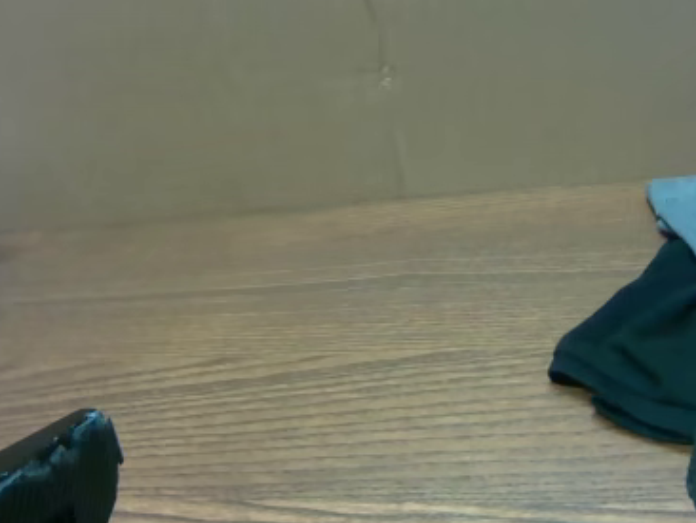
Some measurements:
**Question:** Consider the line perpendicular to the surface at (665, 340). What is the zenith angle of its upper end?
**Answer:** 0 degrees

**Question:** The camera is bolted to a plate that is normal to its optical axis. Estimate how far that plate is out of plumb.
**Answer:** 28 degrees

